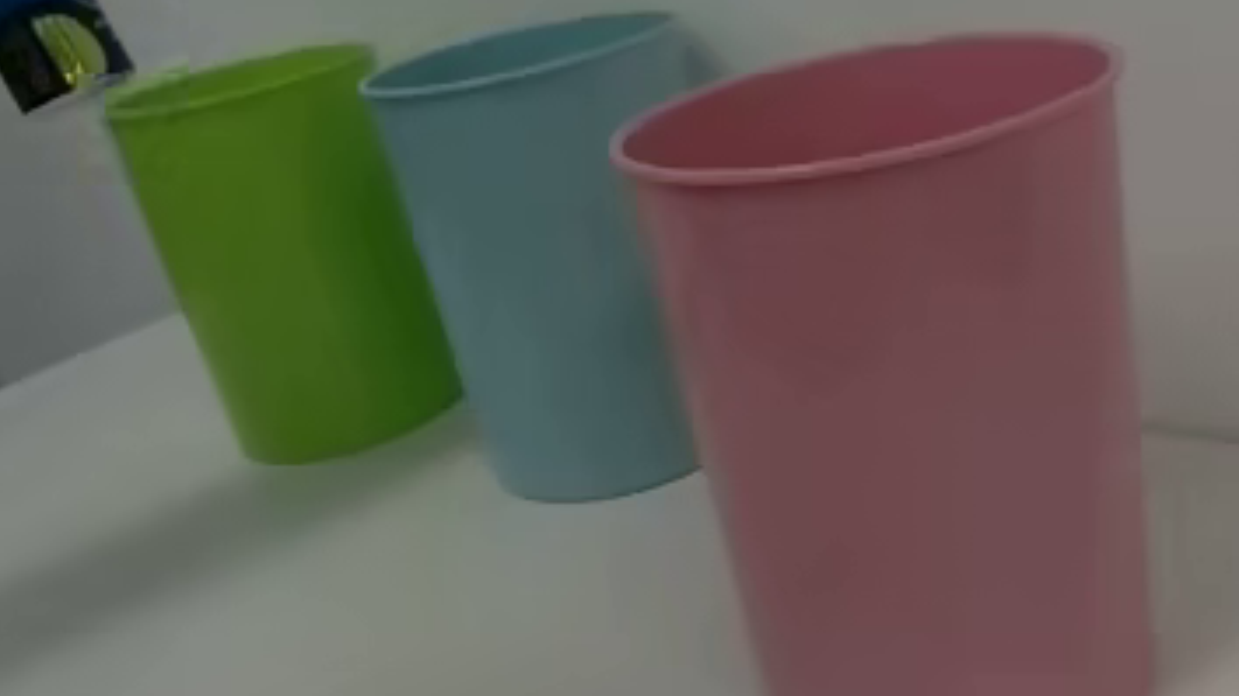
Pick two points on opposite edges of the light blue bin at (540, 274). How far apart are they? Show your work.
True span ≈ 25.0 cm
Opposite edges: (520, 29), (670, 477)
Apparent span = √((670 - 520)² + (477 - 29)²) = 472 px
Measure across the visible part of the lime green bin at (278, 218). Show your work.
True span ≈ 24.5 cm
Opposite edges: (234, 65), (336, 451)
Apparent span = √((336 - 234)² + (451 - 65)²) = 399 px
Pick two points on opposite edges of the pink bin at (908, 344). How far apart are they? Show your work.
True span ≈ 13.5 cm
Opposite edges: (695, 426), (1136, 402)
Apparent span = √((1136 - 695)² + (426 - 402)²) = 442 px
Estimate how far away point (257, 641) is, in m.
0.622
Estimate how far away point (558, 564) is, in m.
0.631
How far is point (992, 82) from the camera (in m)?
0.479
